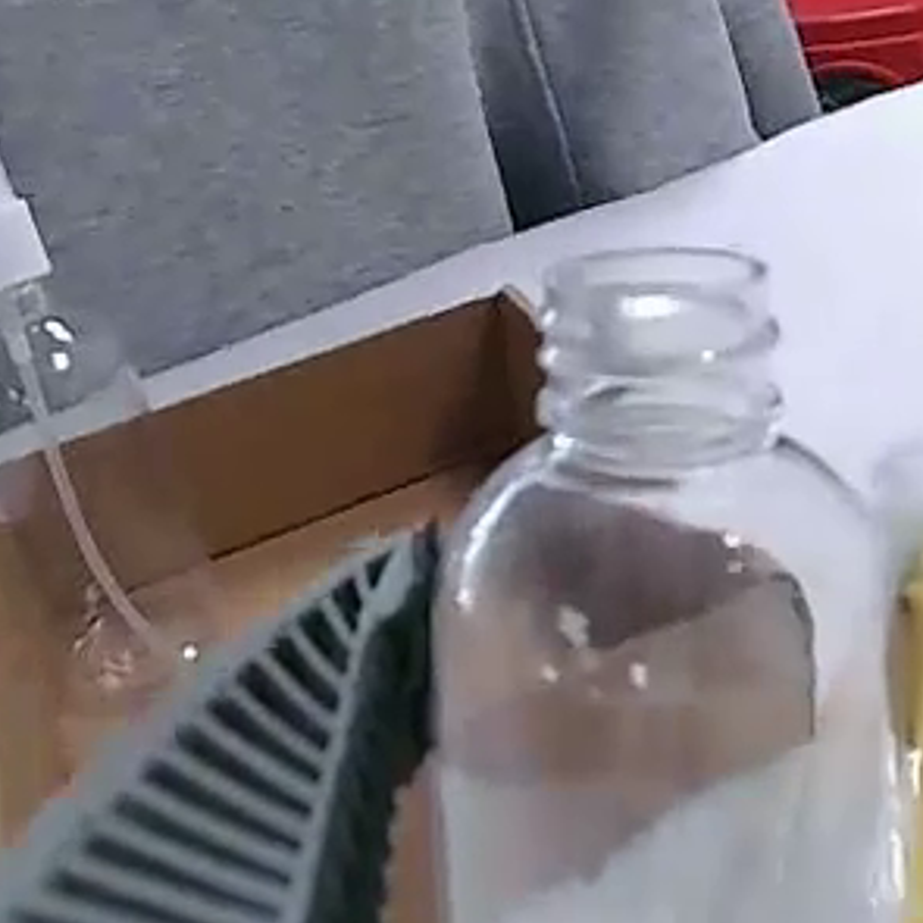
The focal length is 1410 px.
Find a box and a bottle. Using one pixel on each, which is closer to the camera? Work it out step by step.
Box: at (333, 452), depth ≈ 44.0 cm
Bottle: at (664, 752), depth ≈ 11.6 cm
Compare the depths: 11.6 < 44.0
Answer: bottle
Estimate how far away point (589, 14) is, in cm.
63.5
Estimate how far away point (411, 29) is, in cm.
57.1
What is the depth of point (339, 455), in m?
0.442
